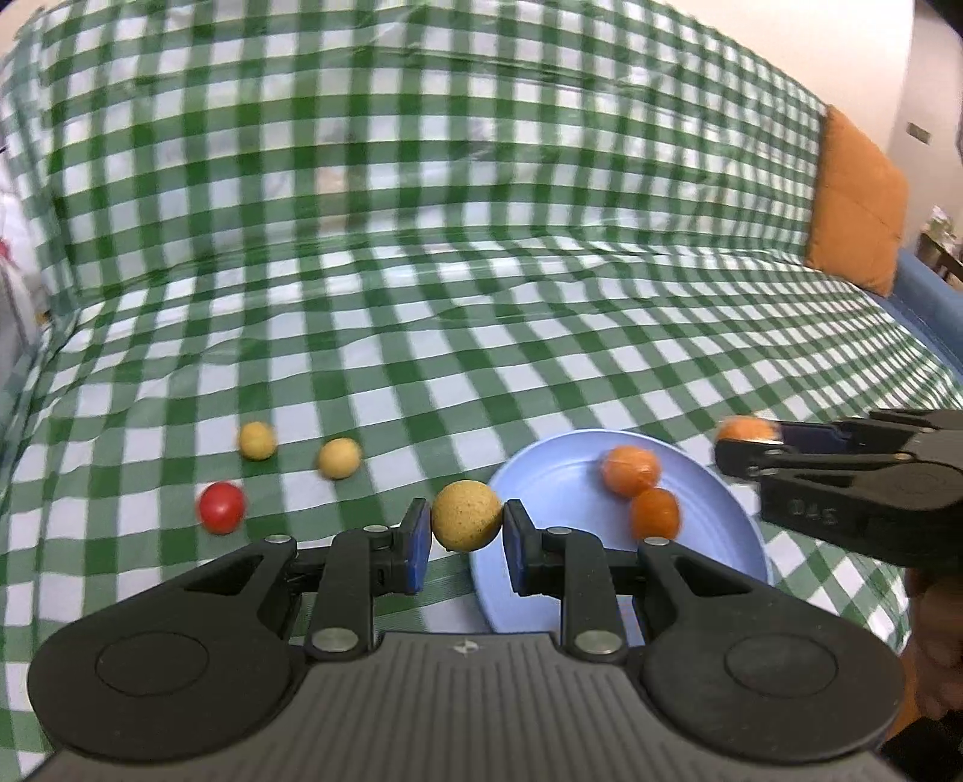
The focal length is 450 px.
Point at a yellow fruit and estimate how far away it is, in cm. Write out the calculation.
Position in the image: (339, 457)
Opposite edges: (317, 458), (361, 458)
Size in the image = 361 − 317 = 44 px
Actual size ≈ 2.9 cm
Depth = focal length × actual size ÷ size in the image = 450 × 2.9 ÷ 44 = 29.7 cm
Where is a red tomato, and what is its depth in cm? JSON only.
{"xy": [222, 506], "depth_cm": 23.2}
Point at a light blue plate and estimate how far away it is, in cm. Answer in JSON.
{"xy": [557, 479], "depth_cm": 29.9}
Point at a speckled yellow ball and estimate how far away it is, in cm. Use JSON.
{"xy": [466, 511], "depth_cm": 14.4}
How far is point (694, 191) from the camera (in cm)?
62.1
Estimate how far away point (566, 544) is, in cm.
9.8
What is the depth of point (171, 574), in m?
0.209
